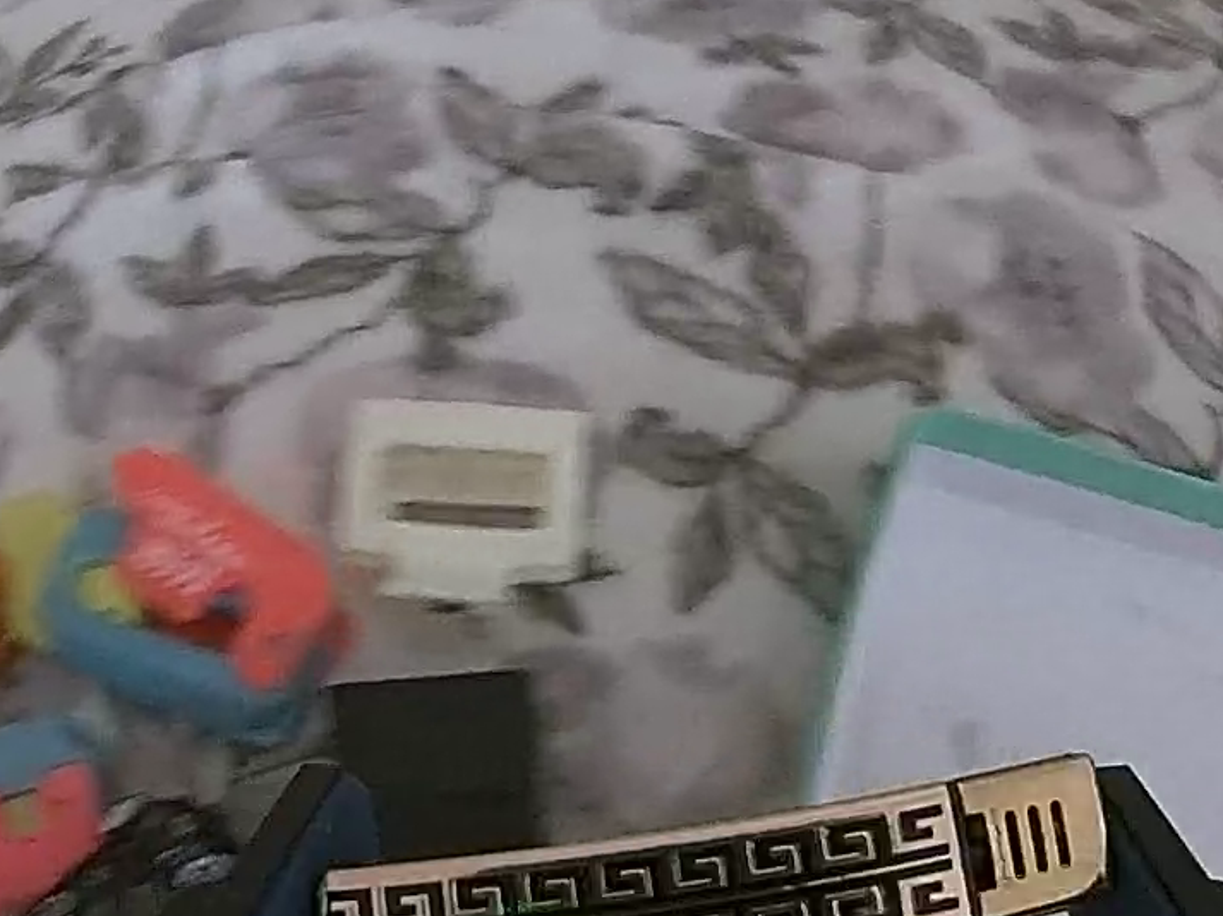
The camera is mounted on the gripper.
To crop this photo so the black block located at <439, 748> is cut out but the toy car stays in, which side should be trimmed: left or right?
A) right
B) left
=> A
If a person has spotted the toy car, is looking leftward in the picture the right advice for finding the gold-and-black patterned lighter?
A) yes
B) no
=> B
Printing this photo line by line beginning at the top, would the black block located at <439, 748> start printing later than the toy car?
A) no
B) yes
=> A
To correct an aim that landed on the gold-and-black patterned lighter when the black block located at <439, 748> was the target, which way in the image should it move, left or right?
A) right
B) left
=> B
